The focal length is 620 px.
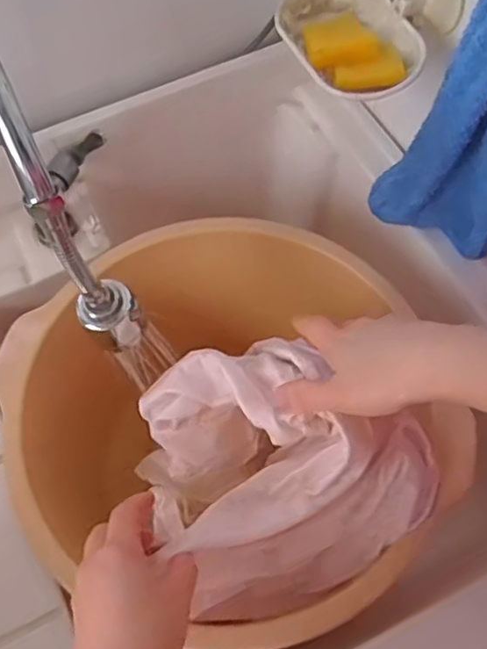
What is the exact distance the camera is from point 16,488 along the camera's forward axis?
504 mm

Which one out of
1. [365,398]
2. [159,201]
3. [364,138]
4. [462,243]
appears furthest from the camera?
[159,201]

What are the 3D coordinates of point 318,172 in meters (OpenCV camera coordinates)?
(0.086, -0.176, 0.723)

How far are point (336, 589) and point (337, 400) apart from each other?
18.0 cm

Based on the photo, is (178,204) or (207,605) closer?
(207,605)

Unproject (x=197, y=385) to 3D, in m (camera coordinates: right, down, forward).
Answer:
(-0.036, 0.047, 0.487)

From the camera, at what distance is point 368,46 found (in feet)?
1.712

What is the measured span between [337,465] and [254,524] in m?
0.076

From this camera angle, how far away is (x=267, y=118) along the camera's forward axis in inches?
29.45

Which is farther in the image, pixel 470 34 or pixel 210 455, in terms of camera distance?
pixel 210 455

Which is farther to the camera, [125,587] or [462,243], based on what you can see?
[462,243]

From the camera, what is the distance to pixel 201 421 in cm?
51.5

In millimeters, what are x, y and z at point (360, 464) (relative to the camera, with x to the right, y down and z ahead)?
(83, 99, 453)

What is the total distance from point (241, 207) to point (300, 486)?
1.395 feet

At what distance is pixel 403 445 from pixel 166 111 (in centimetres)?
46.1

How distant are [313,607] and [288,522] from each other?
0.273 ft

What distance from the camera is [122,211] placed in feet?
2.445

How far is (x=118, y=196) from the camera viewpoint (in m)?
0.740

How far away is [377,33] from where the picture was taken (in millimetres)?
545

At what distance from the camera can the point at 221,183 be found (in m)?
0.776

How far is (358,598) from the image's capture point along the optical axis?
49.6 centimetres

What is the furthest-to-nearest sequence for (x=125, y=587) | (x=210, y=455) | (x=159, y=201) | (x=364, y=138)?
(x=159, y=201) > (x=364, y=138) > (x=210, y=455) > (x=125, y=587)

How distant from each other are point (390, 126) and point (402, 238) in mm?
137
